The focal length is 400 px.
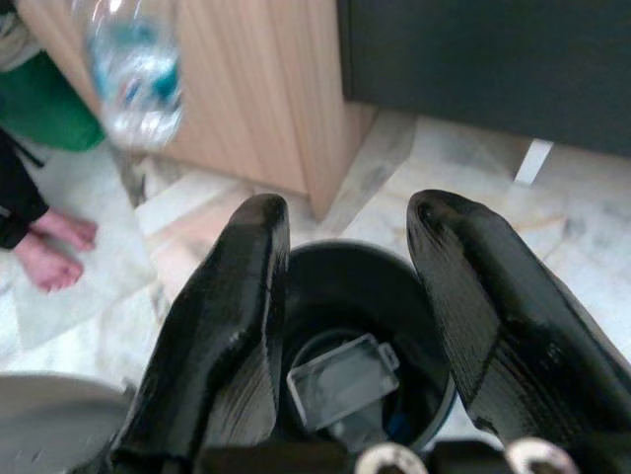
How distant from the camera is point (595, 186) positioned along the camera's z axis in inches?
33.21

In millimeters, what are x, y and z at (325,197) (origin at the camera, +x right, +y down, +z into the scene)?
(23, -69, 838)

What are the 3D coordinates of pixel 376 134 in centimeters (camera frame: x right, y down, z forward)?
(15.4, -24.0, 100.1)

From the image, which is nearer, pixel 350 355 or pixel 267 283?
pixel 267 283

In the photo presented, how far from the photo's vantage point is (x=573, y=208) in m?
0.826

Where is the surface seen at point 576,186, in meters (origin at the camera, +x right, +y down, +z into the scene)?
(0.558, -0.096, 0.850)

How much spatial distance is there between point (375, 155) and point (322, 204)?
22.3cm

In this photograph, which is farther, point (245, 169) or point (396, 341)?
point (245, 169)

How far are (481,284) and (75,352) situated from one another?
0.944 metres

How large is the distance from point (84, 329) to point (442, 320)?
933mm

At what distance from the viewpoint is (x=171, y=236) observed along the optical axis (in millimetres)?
937

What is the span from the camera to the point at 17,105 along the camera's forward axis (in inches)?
36.39

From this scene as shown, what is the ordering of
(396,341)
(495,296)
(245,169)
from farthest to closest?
(245,169), (396,341), (495,296)

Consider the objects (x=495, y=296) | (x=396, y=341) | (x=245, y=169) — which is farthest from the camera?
(x=245, y=169)

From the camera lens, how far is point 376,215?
88.5cm

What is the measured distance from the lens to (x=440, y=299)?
0.082m

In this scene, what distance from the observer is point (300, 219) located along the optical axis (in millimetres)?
908

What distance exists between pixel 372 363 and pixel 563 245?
451 mm

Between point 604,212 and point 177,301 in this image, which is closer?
point 177,301

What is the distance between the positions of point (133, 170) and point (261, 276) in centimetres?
112.7

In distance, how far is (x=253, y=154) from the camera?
30.59 inches

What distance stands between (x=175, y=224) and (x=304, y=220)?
1.025 ft

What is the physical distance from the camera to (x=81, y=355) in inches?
31.90
